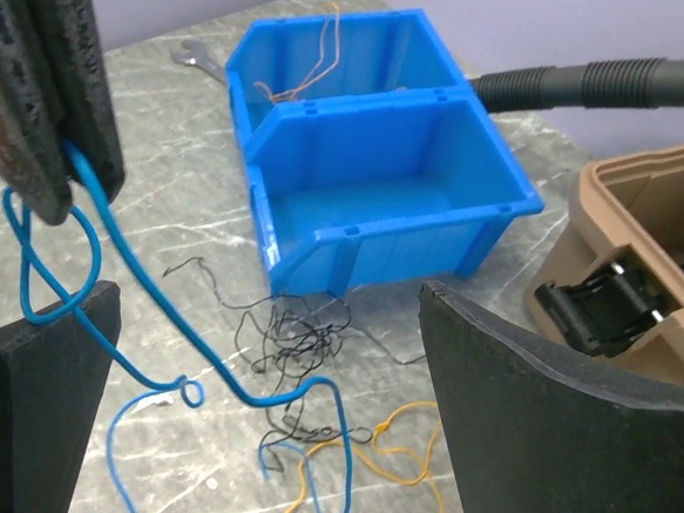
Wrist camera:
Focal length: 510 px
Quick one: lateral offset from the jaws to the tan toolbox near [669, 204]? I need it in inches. 13.0 in to the right
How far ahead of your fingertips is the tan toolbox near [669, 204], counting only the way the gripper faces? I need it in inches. around 8.3 in
